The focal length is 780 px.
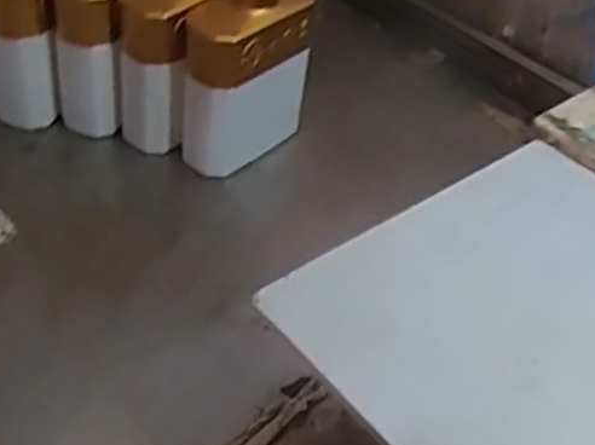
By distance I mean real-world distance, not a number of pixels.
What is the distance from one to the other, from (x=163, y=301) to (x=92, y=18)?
0.223 meters

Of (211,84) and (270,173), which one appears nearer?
(211,84)

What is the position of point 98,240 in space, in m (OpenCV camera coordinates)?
(-0.150, 0.013, 0.584)

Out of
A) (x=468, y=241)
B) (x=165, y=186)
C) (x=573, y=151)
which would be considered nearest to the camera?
(x=468, y=241)

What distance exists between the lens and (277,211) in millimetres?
611

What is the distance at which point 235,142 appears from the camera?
0.612 metres

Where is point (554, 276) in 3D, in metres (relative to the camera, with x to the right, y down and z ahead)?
(0.145, 0.030, 0.446)

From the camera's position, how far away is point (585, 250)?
448 millimetres

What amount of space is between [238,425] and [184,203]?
19.9cm

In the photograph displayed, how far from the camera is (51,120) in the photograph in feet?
2.089

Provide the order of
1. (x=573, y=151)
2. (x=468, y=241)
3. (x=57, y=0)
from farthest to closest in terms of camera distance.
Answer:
(x=57, y=0) > (x=573, y=151) > (x=468, y=241)

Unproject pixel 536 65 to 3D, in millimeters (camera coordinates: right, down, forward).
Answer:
(228, -150, 745)

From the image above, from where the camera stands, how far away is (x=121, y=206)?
2.018 ft

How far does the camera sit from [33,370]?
1.583 ft

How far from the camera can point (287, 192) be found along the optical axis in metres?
0.620

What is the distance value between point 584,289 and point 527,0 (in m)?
0.368

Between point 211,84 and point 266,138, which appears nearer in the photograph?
point 211,84

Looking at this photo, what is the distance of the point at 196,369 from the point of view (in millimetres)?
505

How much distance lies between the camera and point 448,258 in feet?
1.426

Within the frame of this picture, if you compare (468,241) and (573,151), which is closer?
(468,241)

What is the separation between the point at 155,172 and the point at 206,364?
189mm

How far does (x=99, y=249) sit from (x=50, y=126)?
0.133 m

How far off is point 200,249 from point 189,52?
5.75 inches
